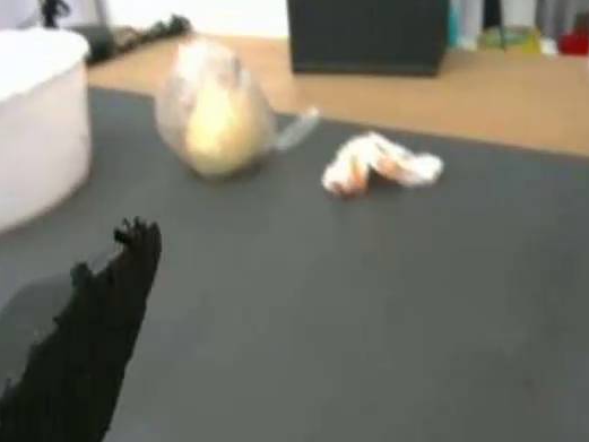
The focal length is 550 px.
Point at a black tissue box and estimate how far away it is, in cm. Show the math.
Location: (362, 15)
Opposite edges: (288, 16), (448, 16)
Apparent size = 448 - 288 = 160 px
Real size ≈ 20.6 cm
Depth = focal length * real size / apparent size = 550 * 20.6 / 160 = 70.8 cm
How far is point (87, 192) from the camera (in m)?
0.529
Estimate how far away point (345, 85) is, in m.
0.703
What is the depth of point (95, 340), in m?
0.096
